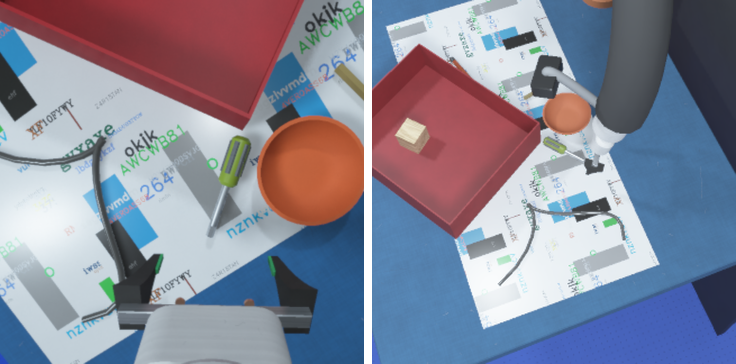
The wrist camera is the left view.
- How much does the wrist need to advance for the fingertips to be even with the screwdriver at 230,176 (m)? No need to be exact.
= 0.04
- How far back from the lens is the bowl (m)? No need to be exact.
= 0.20
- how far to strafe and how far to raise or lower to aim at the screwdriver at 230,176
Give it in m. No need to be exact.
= right: 0.01, up: 0.05
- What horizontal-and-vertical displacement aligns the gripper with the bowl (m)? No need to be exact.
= right: 0.08, up: 0.05
